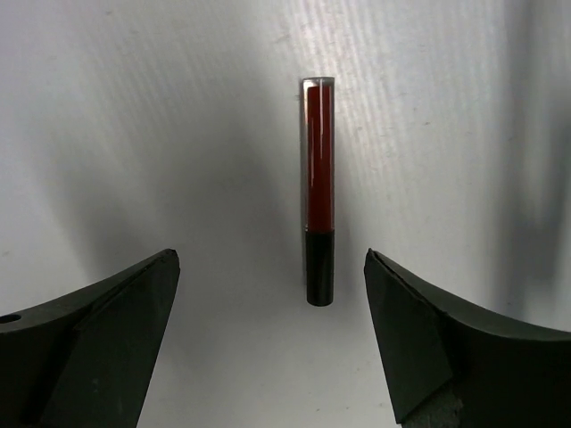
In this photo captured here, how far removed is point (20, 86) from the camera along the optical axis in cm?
14.6

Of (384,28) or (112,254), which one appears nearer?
(384,28)

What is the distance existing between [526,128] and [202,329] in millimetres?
185

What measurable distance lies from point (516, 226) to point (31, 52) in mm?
231

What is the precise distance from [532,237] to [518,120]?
5.9 centimetres

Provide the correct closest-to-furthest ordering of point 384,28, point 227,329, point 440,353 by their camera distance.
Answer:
point 440,353
point 384,28
point 227,329

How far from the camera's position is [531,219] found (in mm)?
169

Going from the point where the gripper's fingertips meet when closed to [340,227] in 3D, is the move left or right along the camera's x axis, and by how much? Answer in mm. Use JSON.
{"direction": "right", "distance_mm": 33}

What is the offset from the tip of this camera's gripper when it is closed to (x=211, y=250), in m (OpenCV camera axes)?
(-0.030, -0.001, 0.022)

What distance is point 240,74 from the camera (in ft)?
0.481

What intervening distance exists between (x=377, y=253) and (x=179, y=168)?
0.095 m

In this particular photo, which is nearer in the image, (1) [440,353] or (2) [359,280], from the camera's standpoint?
(1) [440,353]

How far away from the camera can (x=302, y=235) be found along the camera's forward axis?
170 mm

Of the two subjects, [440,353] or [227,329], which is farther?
[227,329]

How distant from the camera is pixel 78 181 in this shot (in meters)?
0.160

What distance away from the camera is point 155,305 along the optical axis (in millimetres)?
124

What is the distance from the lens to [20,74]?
14.5 centimetres

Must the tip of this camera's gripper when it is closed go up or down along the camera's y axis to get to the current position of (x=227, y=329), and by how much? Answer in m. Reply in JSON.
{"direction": "down", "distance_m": 0.042}

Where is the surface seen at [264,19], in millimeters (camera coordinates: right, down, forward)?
(-9, -81, 140)

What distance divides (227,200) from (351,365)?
0.116 m

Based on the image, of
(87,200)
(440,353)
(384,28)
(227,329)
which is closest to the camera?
(440,353)

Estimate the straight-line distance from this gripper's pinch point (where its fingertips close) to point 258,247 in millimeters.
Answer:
24

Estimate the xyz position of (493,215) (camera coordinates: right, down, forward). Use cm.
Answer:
(10.1, -0.2, 16.8)

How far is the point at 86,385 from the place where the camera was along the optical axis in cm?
8.1

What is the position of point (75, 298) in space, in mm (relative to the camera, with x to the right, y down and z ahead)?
(-55, 21, 91)

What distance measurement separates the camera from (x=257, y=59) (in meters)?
0.145

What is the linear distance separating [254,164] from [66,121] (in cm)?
8.4
